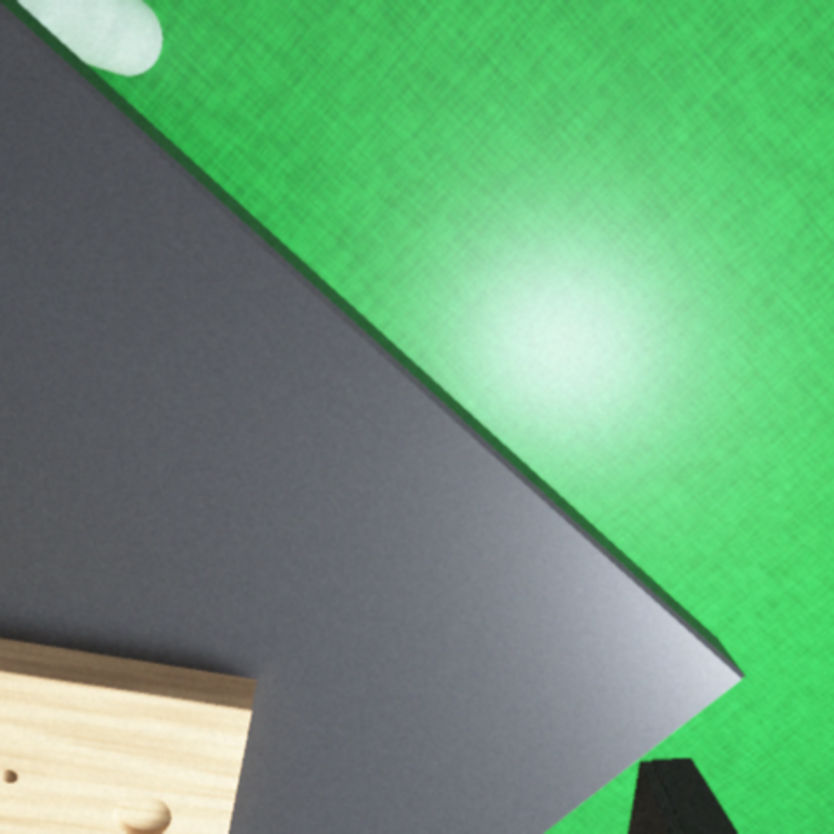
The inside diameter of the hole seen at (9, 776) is 0.7 centimetres.
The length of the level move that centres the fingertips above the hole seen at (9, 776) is 20.2 centimetres.
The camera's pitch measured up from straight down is 20 deg.
